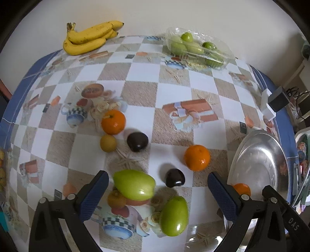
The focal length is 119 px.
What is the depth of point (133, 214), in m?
0.14
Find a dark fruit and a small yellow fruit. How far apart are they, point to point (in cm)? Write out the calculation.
Dark fruit: at (175, 180), depth ≈ 14.3 cm
Small yellow fruit: at (108, 142), depth ≈ 15.2 cm
Gap in the image plane ≈ 10.1 cm
Depth gap = 15.2 − 14.3 = 0.9 cm
Distance = √(gap in the image plane² + depth gap²) = √(10.1² + 0.9²) = 10.1 cm
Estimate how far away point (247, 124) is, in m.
0.21
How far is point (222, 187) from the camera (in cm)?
7.9
